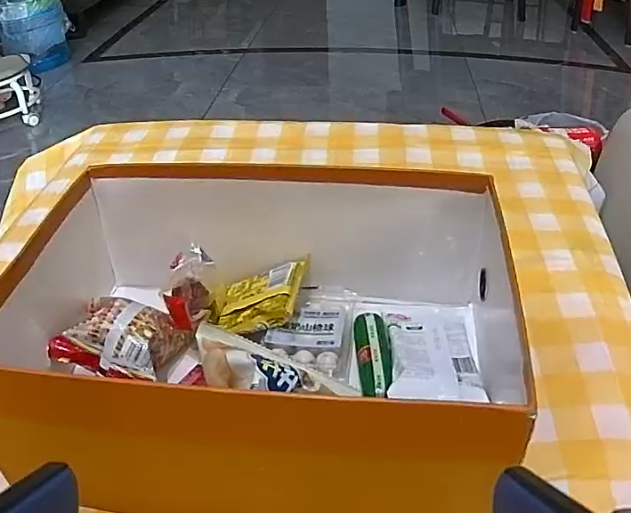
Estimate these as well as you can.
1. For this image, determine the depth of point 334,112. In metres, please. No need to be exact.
1.9 m.
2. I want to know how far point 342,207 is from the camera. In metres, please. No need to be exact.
0.5 m.
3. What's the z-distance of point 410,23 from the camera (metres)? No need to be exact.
2.7 m.
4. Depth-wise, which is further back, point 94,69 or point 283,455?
Point 94,69.
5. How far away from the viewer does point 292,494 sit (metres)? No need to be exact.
0.3 m.
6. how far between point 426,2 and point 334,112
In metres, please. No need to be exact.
1.4 m.
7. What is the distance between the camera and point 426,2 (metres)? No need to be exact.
3.0 m.
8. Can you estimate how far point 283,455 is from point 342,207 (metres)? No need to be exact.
0.2 m.
